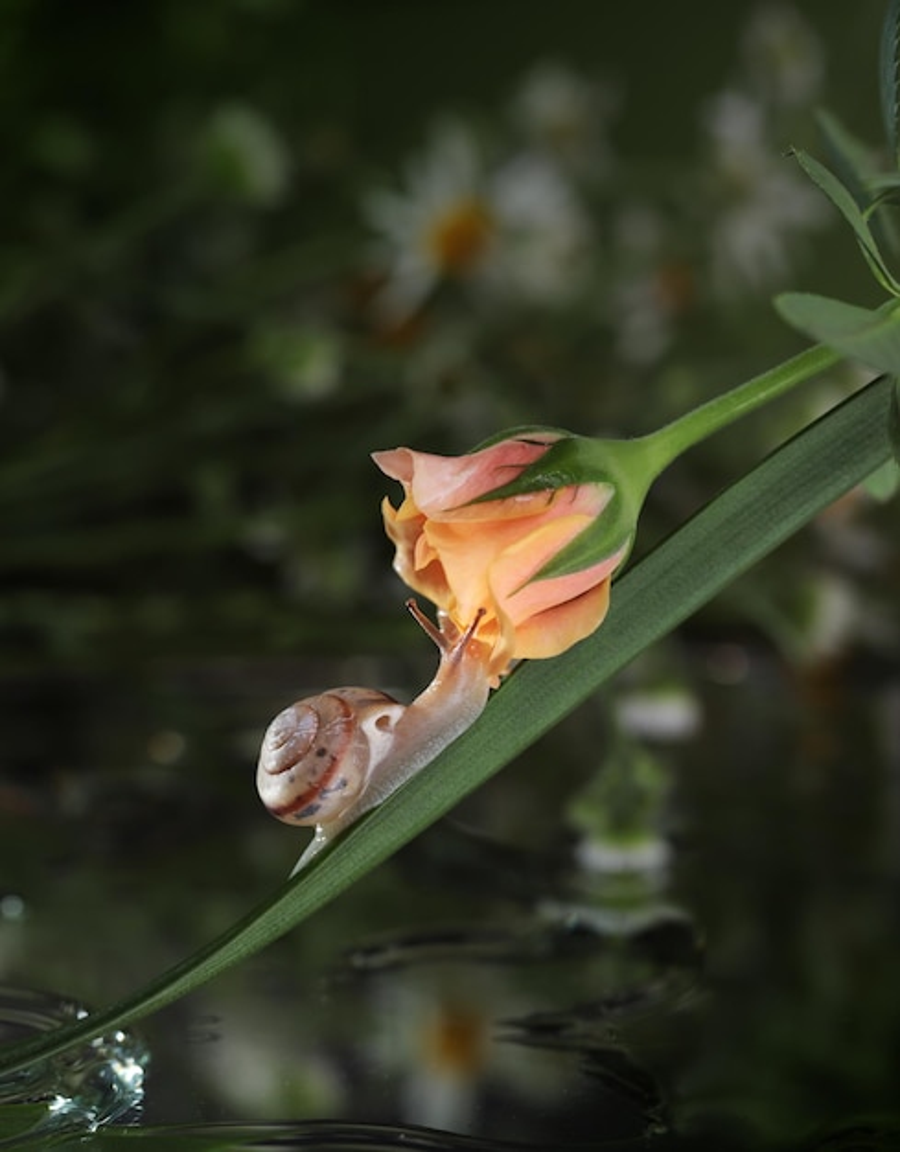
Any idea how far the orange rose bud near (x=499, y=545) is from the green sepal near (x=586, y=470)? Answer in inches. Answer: 0.6 in
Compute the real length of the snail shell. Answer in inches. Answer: 0.7 in
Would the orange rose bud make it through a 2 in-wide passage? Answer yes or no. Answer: yes
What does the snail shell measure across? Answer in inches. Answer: 0.5 in
